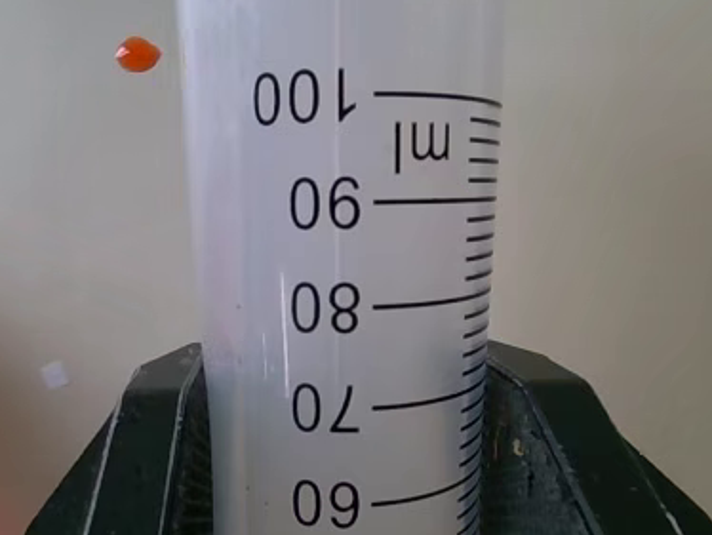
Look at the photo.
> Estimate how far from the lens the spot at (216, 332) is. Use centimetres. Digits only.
7.9
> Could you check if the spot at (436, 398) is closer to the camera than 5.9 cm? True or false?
False.
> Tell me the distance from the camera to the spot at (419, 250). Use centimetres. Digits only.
7.5
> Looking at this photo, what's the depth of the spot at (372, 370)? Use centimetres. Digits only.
7.6
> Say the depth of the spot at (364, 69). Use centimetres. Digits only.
7.3
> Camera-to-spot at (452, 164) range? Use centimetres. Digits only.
7.6
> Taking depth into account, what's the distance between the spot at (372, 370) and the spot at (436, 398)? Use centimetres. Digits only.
0.8
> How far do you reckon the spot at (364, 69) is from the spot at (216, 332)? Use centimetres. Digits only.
3.1
